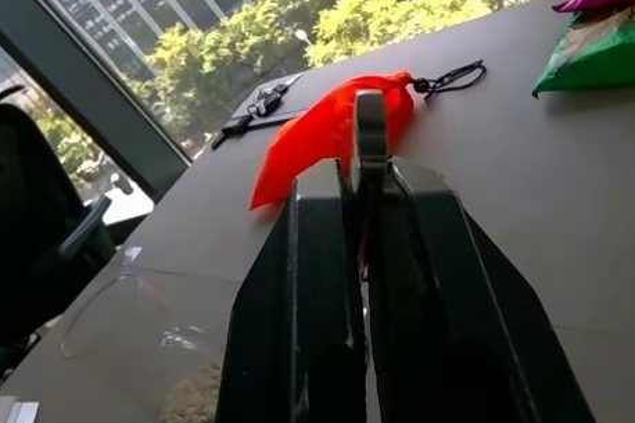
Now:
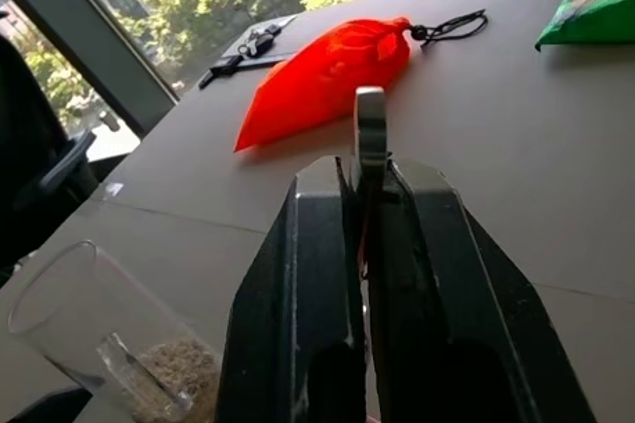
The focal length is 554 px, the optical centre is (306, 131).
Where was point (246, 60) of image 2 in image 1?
[255, 119]
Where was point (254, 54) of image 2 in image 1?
[263, 113]
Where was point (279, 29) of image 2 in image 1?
[286, 88]
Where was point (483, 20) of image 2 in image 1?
[481, 70]
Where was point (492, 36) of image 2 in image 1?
[491, 86]
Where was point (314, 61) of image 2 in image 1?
[322, 118]
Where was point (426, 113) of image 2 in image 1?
[433, 163]
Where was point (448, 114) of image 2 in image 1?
[455, 164]
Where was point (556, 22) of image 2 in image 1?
[550, 70]
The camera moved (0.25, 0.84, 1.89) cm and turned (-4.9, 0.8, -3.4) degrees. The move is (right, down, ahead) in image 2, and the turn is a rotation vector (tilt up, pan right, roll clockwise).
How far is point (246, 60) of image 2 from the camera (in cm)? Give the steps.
In image 1: (255, 119)
Lens distortion: small
With the camera's turn undone = (255, 119) rotated by (4.9, -0.8, 3.4) degrees = (249, 68)
Parallax in y = 68 - 60 = 8 px, too small to triangulate
Depth ≈ 82.5 cm
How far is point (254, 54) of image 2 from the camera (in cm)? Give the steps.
In image 1: (263, 113)
Lens distortion: small
With the camera's turn undone = (263, 113) rotated by (4.9, -0.8, 3.4) degrees = (257, 63)
Parallax in y = 63 - 54 = 9 px, too small to triangulate
Depth ≈ 81.9 cm
